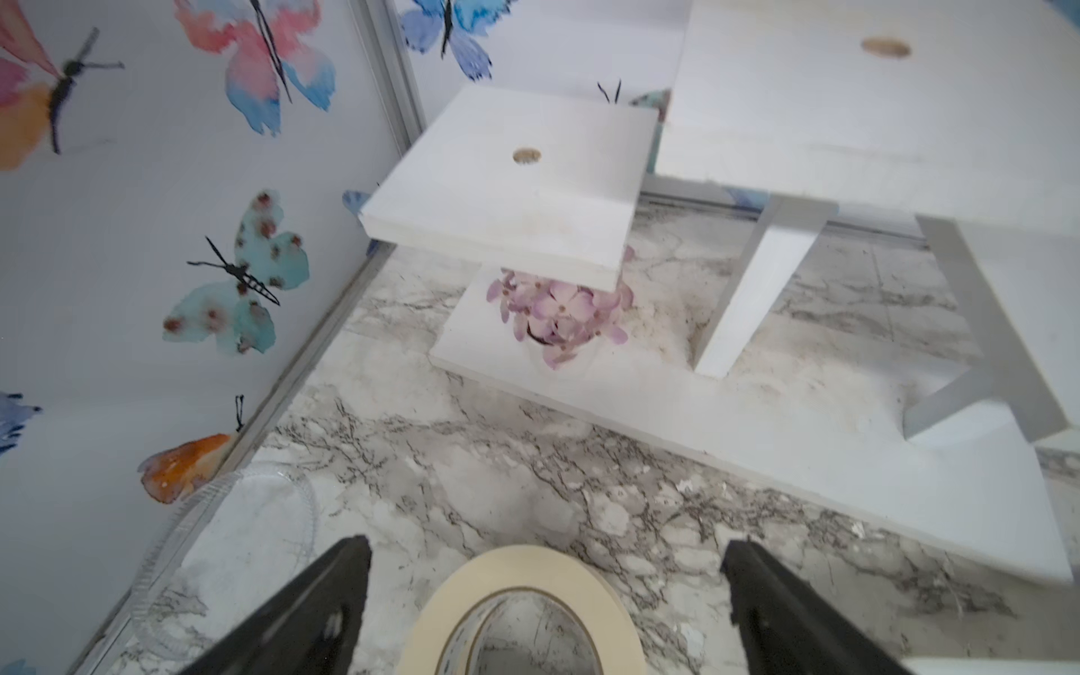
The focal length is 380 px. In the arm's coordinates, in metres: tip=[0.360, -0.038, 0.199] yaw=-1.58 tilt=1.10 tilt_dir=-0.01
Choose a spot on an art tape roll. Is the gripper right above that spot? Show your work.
Art tape roll: pixel (512, 570)
Where the gripper would land: (547, 598)
Offset right in the picture ≈ -0.018 m
Offset up in the picture ≈ 0.012 m
Picture right, in the arm's axes = (cos(yaw), sin(yaw)) = (cos(-1.58), sin(-1.58)) = (-0.009, -1.000)
Picture up, in the arm's axes = (-sin(yaw), cos(yaw)) = (1.000, -0.009)
Move = offset right * picture right + offset up * picture up = -0.018 * (-0.009, -1.000) + 0.012 * (1.000, -0.009) = (0.012, 0.018) m
Target = tip + move = (0.360, -0.038) + (0.012, 0.018) = (0.372, -0.020) m
Length of the move = sqrt(0.012^2 + 0.018^2) = 0.022 m
Lined up (within 0.02 m)? 0.022 >= 0.02, so no
